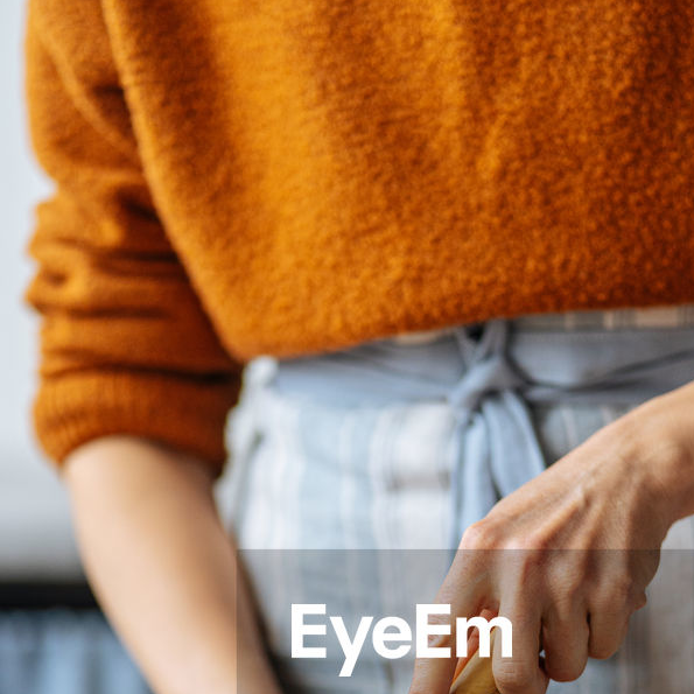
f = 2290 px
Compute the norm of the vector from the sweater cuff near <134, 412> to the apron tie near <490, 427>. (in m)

0.238 m or so.

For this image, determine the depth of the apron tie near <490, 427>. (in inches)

Its depth is about 49.5 in.

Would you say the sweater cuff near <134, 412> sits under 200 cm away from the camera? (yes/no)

yes

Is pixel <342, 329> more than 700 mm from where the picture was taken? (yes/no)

yes

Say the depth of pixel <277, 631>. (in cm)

I'd estimate 135.5 cm.

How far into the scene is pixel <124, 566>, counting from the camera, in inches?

53.0 in from the camera.

